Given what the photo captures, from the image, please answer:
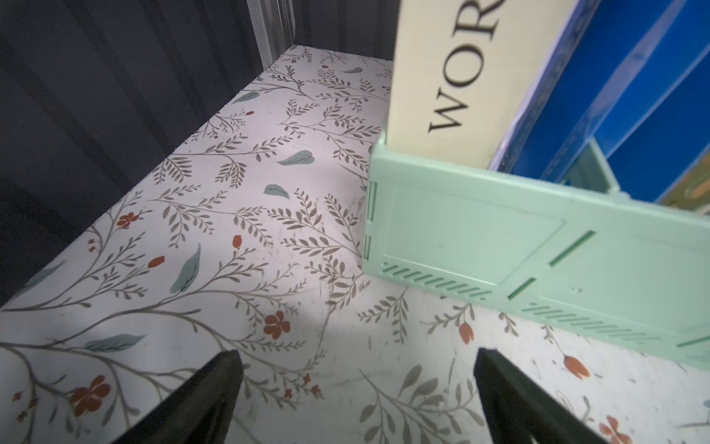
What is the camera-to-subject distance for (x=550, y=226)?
8.4 cm

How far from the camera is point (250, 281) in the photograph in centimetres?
14.7

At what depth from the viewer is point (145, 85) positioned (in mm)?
222

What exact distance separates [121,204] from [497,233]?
0.799 ft

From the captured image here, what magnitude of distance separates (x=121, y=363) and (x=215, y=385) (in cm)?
8.4

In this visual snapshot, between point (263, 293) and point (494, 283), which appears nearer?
point (494, 283)

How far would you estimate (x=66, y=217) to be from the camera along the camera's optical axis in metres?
0.179

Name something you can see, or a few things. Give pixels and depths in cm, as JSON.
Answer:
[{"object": "mint-green file holder", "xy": [499, 238], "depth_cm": 9.4}]

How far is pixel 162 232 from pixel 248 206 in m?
0.056

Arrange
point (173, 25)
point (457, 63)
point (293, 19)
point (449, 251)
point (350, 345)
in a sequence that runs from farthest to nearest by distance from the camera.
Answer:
point (293, 19) > point (173, 25) > point (350, 345) > point (449, 251) > point (457, 63)

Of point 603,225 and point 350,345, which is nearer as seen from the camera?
point 603,225

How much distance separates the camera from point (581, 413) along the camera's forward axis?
11.3 cm

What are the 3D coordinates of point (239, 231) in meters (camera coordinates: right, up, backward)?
(-0.077, -0.006, -0.168)

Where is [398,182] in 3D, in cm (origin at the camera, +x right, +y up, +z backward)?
(1.5, 1.3, -8.8)

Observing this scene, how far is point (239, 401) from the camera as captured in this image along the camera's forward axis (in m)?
0.114

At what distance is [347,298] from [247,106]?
22.6 centimetres

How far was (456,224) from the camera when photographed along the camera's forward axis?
0.094 meters

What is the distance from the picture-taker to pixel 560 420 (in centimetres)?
6.1
